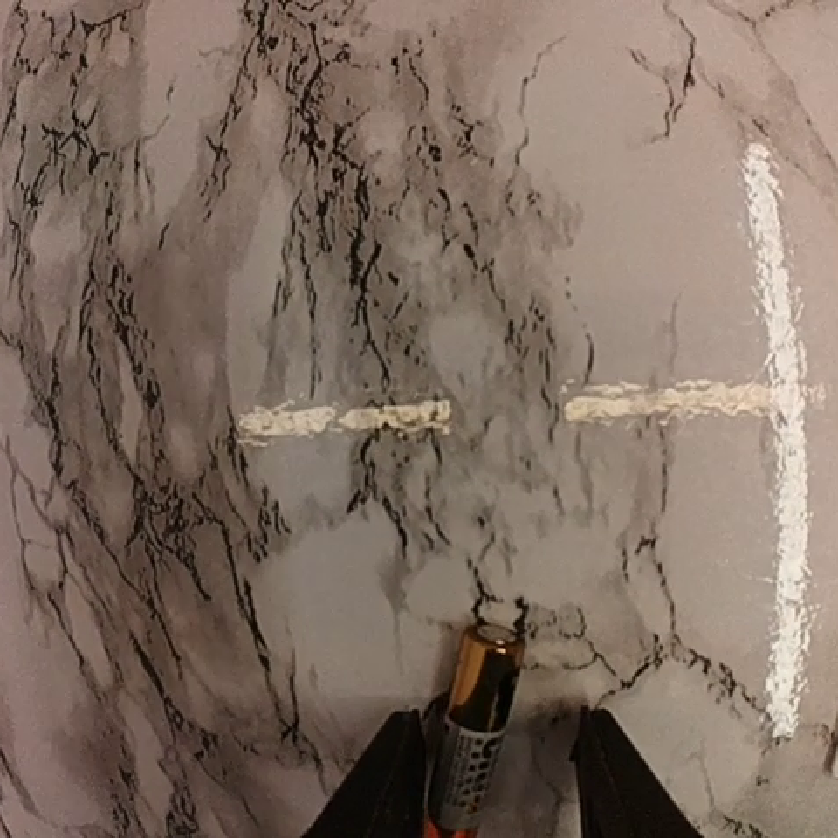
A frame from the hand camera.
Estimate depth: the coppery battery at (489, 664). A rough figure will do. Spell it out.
nine centimetres
